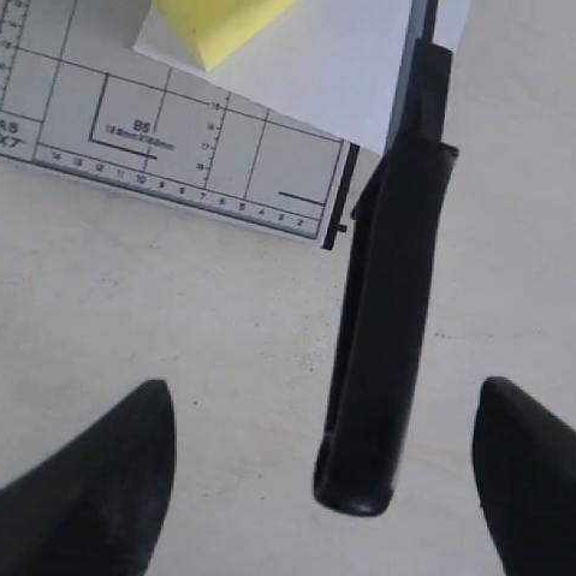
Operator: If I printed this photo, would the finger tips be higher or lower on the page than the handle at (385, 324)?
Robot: lower
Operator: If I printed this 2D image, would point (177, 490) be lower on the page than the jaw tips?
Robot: yes
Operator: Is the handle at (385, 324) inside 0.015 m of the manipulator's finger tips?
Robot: no
